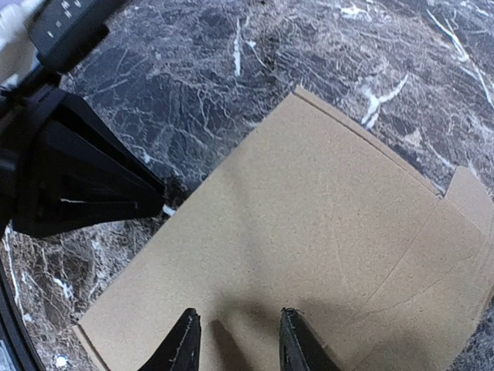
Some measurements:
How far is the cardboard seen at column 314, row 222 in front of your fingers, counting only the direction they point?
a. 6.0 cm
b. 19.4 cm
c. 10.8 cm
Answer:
a
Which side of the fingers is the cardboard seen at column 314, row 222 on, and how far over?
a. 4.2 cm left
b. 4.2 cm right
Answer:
b
